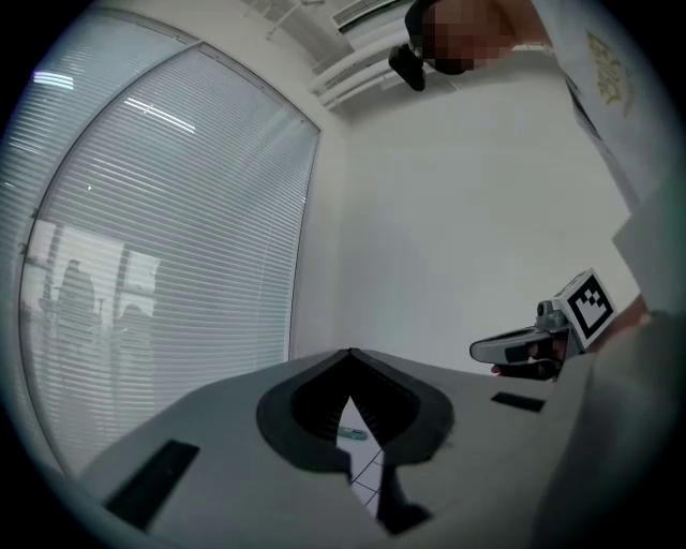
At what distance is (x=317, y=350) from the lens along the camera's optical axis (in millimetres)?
817

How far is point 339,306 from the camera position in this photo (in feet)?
3.03

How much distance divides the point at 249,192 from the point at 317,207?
0.41m

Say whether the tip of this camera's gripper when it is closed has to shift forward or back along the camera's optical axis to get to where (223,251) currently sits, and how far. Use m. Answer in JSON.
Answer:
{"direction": "forward", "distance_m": 0.408}

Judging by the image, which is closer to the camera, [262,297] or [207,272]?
[207,272]

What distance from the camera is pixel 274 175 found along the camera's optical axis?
27.48 inches

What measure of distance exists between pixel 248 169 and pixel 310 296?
671 mm

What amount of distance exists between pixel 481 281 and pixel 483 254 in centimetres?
11.7

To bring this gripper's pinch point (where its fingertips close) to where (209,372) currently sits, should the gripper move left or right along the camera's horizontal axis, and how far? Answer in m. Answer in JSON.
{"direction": "left", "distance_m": 0.487}

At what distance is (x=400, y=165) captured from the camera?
869 millimetres

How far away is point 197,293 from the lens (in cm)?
43.7

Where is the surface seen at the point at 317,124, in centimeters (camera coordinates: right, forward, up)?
(-19.6, 94.5, 110.8)

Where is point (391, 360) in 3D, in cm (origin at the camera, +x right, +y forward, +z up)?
(2.9, 8.9, -5.3)

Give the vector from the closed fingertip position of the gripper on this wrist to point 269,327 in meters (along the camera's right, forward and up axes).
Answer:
(-0.333, 0.539, -0.182)

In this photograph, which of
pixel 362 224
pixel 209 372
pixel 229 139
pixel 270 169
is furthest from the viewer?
pixel 362 224

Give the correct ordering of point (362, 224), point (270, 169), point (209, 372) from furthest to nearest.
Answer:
point (362, 224), point (270, 169), point (209, 372)

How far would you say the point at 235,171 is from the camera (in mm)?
536

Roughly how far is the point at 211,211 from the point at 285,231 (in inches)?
13.31

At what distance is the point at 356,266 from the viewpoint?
912mm

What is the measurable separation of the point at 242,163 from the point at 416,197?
2.833 feet

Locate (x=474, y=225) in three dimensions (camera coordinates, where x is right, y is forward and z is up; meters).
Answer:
(0.586, 0.599, 0.216)

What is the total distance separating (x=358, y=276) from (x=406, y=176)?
656mm

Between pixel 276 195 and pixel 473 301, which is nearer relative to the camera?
pixel 473 301

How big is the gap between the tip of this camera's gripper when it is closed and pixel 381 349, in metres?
0.72

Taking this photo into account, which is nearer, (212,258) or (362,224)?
(212,258)

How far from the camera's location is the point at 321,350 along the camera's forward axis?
0.83 metres

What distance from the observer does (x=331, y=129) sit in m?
1.08
